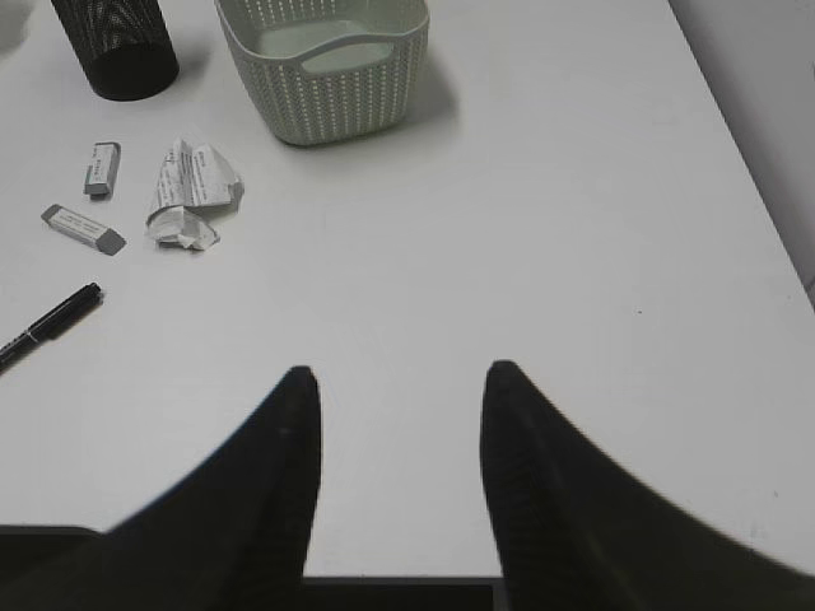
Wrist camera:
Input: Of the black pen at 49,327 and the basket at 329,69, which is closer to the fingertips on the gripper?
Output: black pen
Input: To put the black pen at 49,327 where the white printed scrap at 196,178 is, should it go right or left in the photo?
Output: right
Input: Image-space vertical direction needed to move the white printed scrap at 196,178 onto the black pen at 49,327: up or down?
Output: down
